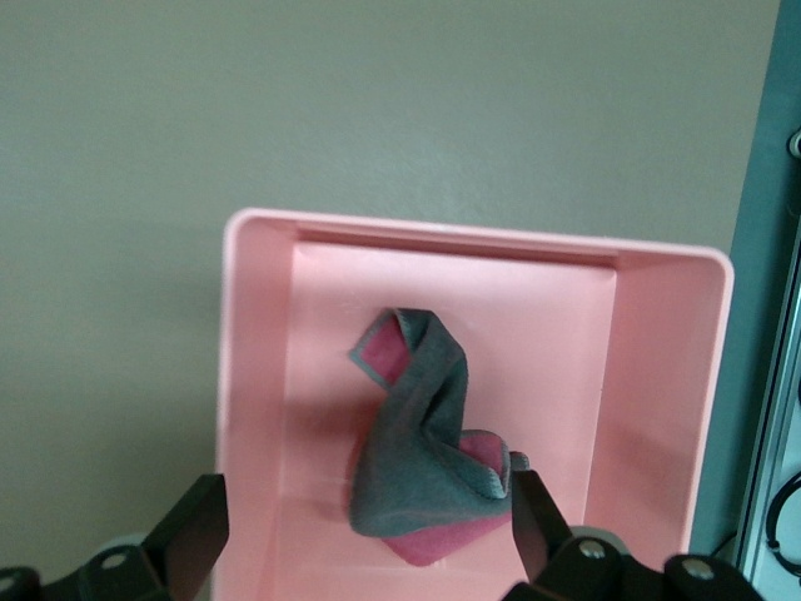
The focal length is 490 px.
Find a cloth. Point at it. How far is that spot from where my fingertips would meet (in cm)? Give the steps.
Where the fingertips would meet: pixel (371, 478), depth ≈ 16.4 cm
Cloth: pixel (418, 438), depth ≈ 30.1 cm
Forward = object depth − fingertip depth = 30.1 − 16.4 = 13.7 cm
Right of the fingertips ≈ 2.0 cm
Down from the fingertips ≈ 2.5 cm
Straight-line distance = √(forward² + right² + down²) = √(13.7² + 2.0² + 2.5²) = 14.1 cm
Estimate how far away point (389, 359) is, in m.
0.329
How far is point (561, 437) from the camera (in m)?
0.343
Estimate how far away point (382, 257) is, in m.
0.326
